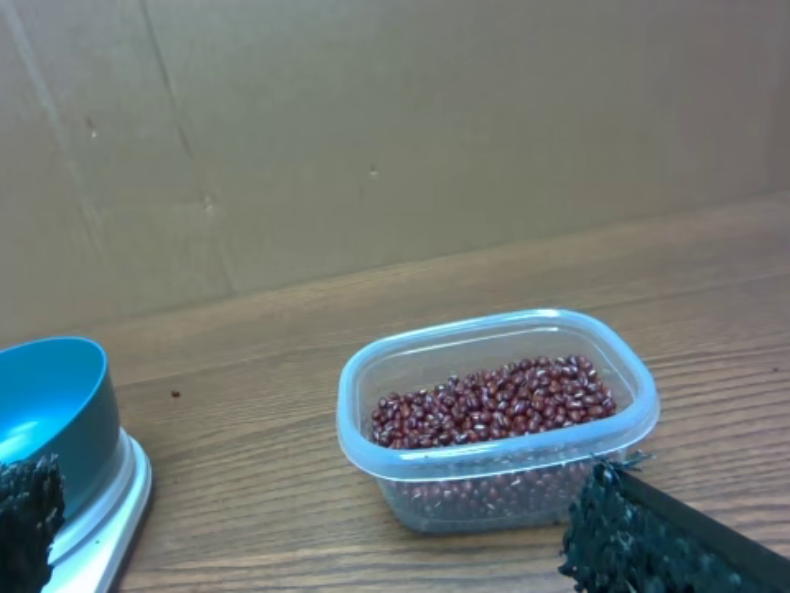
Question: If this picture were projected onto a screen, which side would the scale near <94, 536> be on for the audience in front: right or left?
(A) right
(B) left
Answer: B

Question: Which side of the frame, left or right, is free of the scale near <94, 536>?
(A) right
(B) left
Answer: A

